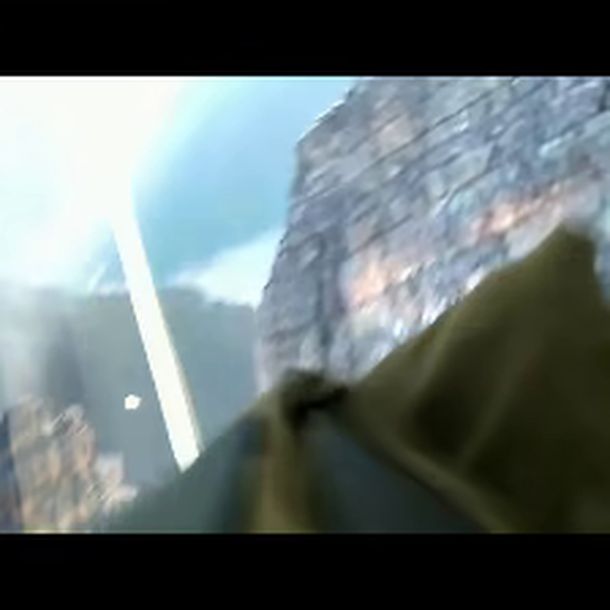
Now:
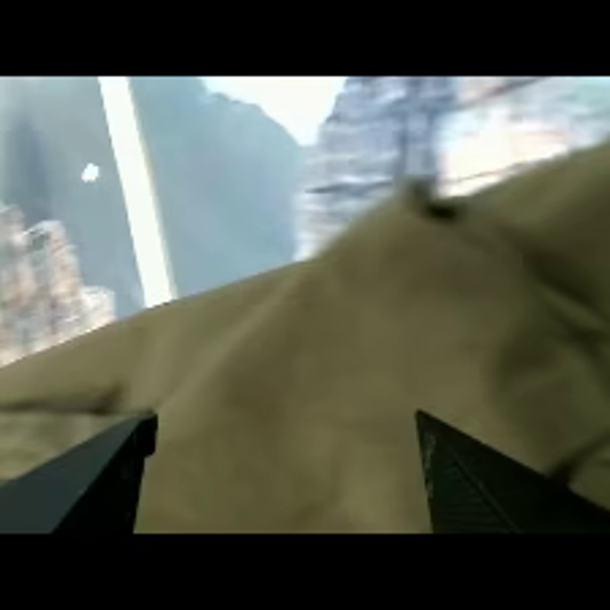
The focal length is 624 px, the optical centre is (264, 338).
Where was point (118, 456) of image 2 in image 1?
on the gripper
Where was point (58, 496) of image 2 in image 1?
on the gripper
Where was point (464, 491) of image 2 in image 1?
on the gripper
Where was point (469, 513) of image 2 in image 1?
on the gripper
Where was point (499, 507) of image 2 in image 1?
on the gripper
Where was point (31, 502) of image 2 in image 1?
on the gripper
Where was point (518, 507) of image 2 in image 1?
on the gripper
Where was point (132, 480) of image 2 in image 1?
on the gripper
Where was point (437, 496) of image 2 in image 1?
on the gripper
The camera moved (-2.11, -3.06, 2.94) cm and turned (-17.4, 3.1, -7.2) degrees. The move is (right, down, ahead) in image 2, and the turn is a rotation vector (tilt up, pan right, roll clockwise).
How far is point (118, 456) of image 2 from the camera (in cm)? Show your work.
Match in image 1: it moves with the camera, so can't triangulate
Estimated depth ≈ 13.9 cm
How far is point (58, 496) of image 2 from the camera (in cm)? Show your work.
Match in image 1: it moves with the camera, so can't triangulate
Estimated depth ≈ 11.4 cm
